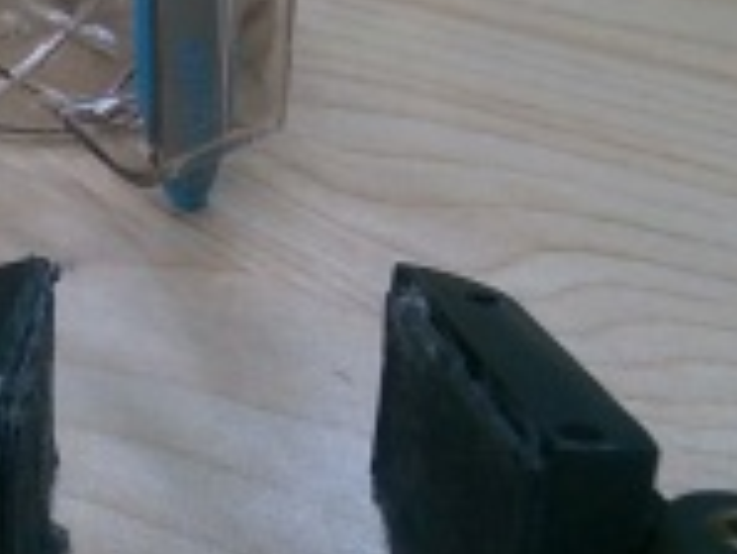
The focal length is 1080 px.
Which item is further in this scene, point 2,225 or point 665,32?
point 665,32

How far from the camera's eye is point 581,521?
7.8 cm

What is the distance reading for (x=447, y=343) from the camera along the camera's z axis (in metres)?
0.094

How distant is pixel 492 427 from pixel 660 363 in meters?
0.091

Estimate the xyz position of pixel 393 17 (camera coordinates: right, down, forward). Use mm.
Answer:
(4, -48, 207)

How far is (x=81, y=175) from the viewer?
0.591ft

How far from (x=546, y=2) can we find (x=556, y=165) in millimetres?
40

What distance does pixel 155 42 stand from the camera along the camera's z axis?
0.437 ft

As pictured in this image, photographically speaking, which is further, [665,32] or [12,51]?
[665,32]

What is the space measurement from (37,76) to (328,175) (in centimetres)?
5.1

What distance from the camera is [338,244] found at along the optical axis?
0.176 meters

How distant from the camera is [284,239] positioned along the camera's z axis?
6.92 inches

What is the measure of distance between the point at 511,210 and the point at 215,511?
0.231 ft

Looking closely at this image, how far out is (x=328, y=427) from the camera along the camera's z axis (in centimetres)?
15.7

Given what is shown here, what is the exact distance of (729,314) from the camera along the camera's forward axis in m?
0.174

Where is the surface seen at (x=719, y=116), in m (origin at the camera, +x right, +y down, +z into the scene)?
(0.057, -0.027, 0.197)

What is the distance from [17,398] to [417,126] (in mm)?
122

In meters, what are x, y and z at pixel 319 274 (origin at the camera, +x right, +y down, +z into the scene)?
(-0.008, 0.000, 0.172)

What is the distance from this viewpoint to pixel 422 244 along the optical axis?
177 millimetres

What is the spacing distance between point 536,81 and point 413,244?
4.3 cm
